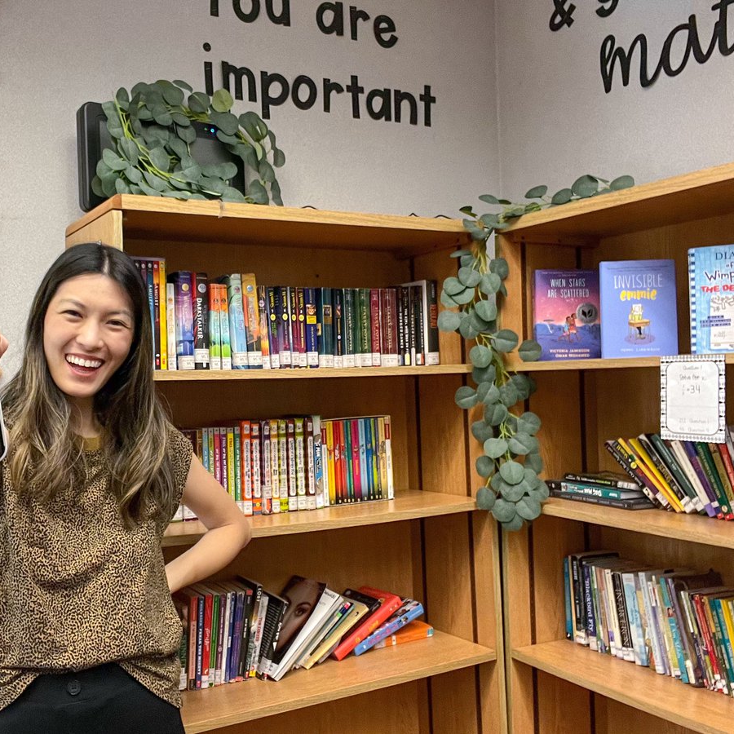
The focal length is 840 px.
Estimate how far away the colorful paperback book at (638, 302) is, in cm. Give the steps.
Opposite edges: (638, 259), (638, 356)
Physical span ≈ 21.6 cm
Apparent span = 356 − 259 = 97 px
Depth = focal length × physical span ÷ apparent span = 840 × 21.6 ÷ 97 = 187.1 cm
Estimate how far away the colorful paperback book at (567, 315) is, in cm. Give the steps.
Opposite edges: (567, 269), (567, 359)
Physical span ≈ 21.6 cm
Apparent span = 359 − 269 = 90 px
Depth = focal length × physical span ÷ apparent span = 840 × 21.6 ÷ 90 = 201.6 cm
